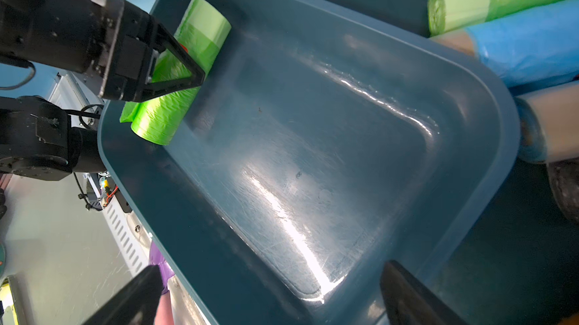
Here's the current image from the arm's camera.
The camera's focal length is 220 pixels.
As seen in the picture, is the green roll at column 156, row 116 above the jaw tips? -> Yes.
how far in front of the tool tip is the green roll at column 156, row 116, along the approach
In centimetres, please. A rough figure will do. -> Approximately 16 centimetres.
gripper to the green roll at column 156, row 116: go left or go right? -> Left.
